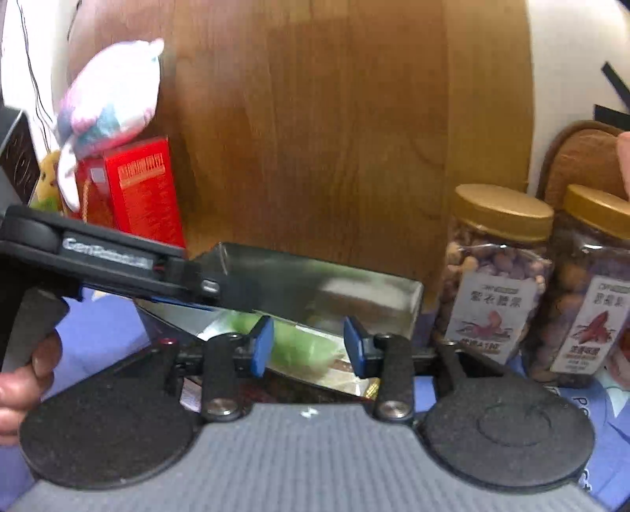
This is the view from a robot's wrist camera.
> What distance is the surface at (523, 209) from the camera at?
Looks like 0.172 meters.
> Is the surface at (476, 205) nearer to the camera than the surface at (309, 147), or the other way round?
The closer one is the surface at (476, 205).
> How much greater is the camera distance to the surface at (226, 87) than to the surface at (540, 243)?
Approximately 0.128 meters.
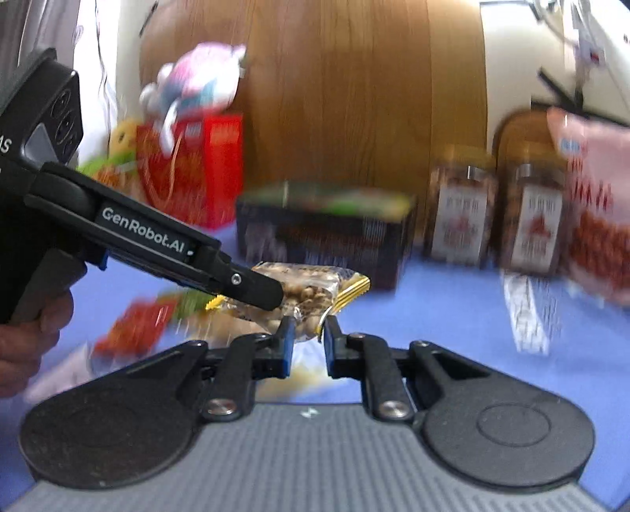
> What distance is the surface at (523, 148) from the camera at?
Looks like 0.278 meters.
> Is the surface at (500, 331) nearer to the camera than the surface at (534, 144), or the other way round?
The closer one is the surface at (500, 331).
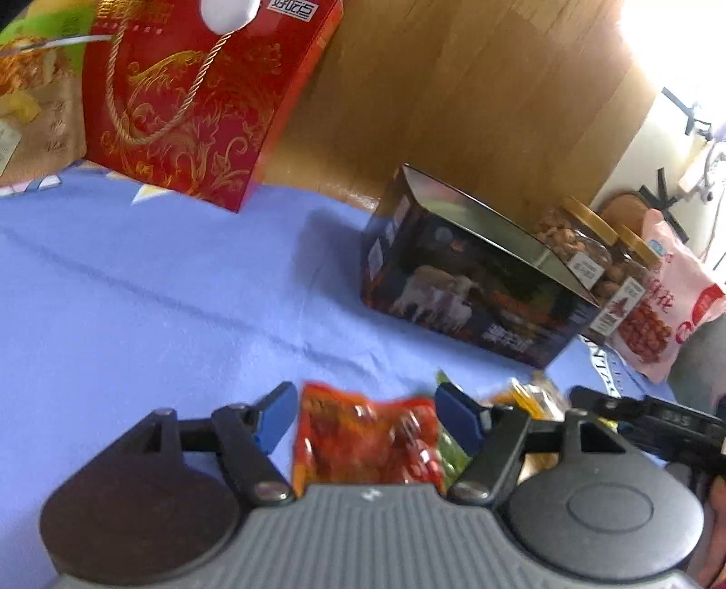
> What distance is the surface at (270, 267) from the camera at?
Looks like 0.217 meters.
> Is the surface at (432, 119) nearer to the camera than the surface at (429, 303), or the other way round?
The closer one is the surface at (429, 303).
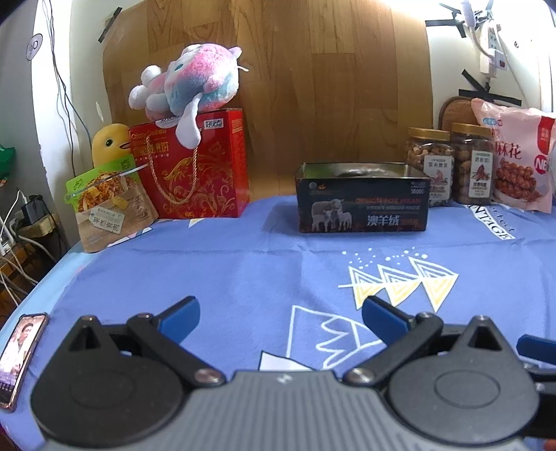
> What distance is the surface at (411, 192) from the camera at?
Looks like 0.338 meters.
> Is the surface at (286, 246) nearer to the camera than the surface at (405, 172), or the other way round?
The closer one is the surface at (286, 246).
